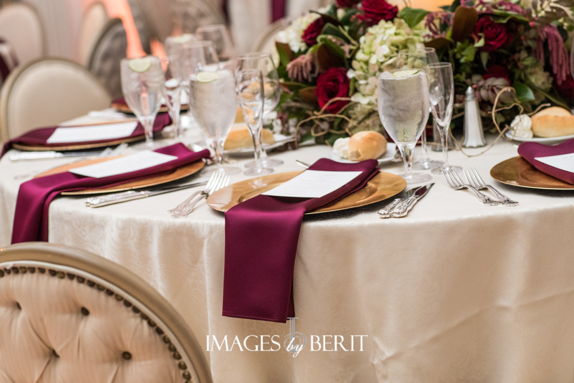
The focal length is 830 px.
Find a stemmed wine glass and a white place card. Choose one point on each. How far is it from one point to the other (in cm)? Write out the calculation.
Stemmed wine glass: pixel (210, 98), depth ~ 146.8 cm
White place card: pixel (124, 164), depth ~ 150.3 cm
Gap across the image ~ 19.7 cm
Depth gap = 150.3 - 146.8 = 3.5 cm
Distance = sqrt(gap across the image**2 + depth gap**2) = sqrt(19.7**2 + 3.5**2) = 20.0 cm
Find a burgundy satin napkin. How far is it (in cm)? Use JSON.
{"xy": [70, 181], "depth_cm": 139.5}
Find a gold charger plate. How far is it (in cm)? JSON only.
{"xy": [272, 181], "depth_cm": 136.8}
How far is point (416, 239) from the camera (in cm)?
116.0
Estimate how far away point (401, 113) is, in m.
1.314
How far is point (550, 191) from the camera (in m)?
1.219
